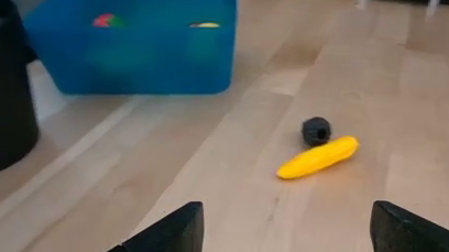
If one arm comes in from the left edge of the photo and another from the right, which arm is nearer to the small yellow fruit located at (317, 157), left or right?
right
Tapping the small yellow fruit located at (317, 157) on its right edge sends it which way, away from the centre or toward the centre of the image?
toward the centre
